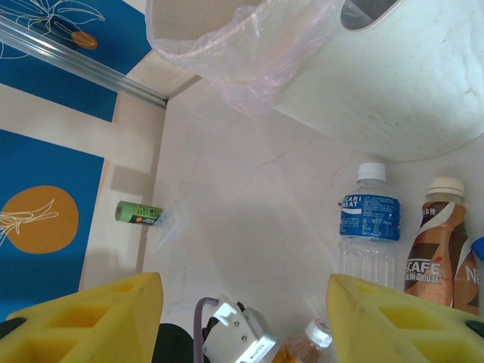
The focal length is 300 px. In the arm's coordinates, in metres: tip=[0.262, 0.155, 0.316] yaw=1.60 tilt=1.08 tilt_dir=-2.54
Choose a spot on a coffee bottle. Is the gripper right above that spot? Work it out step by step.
Coffee bottle: at (432, 242)
Going straight down, the gripper lands at: (448, 294)
Gap right in the picture: about -0.005 m
Gap up in the picture: about 0.047 m
Picture right, in the arm's axes = (cos(yaw), sin(yaw)) = (cos(1.60), sin(1.60)) = (-0.029, 1.000)
Picture up, in the arm's axes = (-sin(yaw), cos(yaw)) = (-1.000, -0.029)
Move = gap right * picture right + gap up * picture up = -0.005 * (-0.029, 1.000) + 0.047 * (-1.000, -0.029) = (-0.047, -0.006) m
Goal = tip + move = (0.262, 0.155) + (-0.047, -0.006) = (0.215, 0.149) m
Distance to move = sqrt((-0.047)^2 + (-0.006)^2) = 0.047 m
Lined up (within 0.02 m)? 0.047 >= 0.02, so no
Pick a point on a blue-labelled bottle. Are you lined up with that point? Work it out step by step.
Blue-labelled bottle: at (368, 222)
Going straight down, the gripper lands at: (448, 294)
Gap right in the picture: about -0.058 m
Gap up in the picture: about 0.073 m
Picture right, in the arm's axes = (cos(yaw), sin(yaw)) = (cos(1.60), sin(1.60)) = (-0.029, 1.000)
Picture up, in the arm's axes = (-sin(yaw), cos(yaw)) = (-1.000, -0.029)
Move = gap right * picture right + gap up * picture up = -0.058 * (-0.029, 1.000) + 0.073 * (-1.000, -0.029) = (-0.071, -0.060) m
Goal = tip + move = (0.262, 0.155) + (-0.071, -0.060) = (0.191, 0.095) m
Distance to move = sqrt((-0.071)^2 + (-0.060)^2) = 0.093 m
Lined up (within 0.02 m)? 0.093 >= 0.02, so no
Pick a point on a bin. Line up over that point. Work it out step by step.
Bin: at (378, 68)
Going straight down, the gripper lands at: (448, 294)
Gap right in the picture: about 0.025 m (as if seen from straight overhead; perspective puts the point's pixel left of the landing spot)
Gap up in the picture: about 0.131 m
Picture right, in the arm's axes = (cos(yaw), sin(yaw)) = (cos(1.60), sin(1.60)) = (-0.029, 1.000)
Picture up, in the arm's axes = (-sin(yaw), cos(yaw)) = (-1.000, -0.029)
Move = gap right * picture right + gap up * picture up = 0.025 * (-0.029, 1.000) + 0.131 * (-1.000, -0.029) = (-0.132, 0.021) m
Goal = tip + move = (0.262, 0.155) + (-0.132, 0.021) = (0.130, 0.176) m
Distance to move = sqrt((-0.132)^2 + 0.021^2) = 0.134 m
Lined up to begin with (within 0.02 m)? 0.134 >= 0.02, so no
